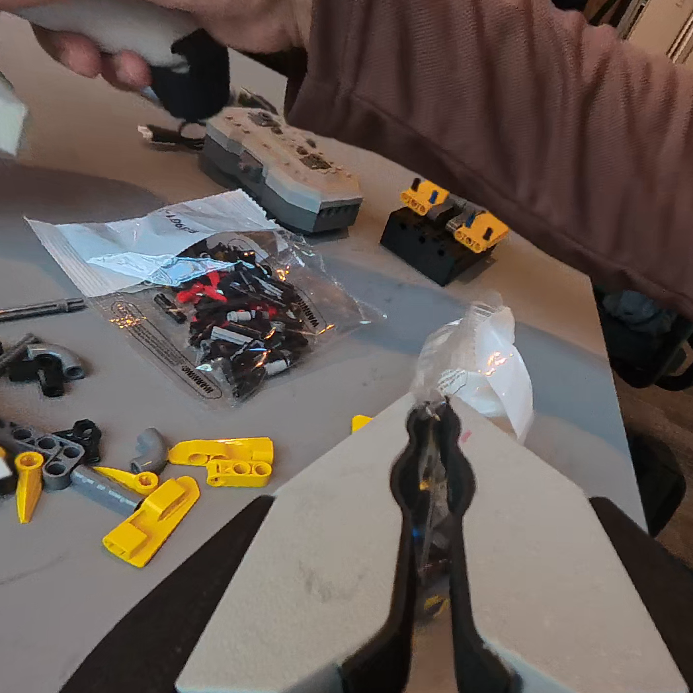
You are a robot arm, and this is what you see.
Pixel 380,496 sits 0.092 meters from the camera.
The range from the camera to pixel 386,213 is 0.449 meters.
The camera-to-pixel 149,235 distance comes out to 0.289 meters.
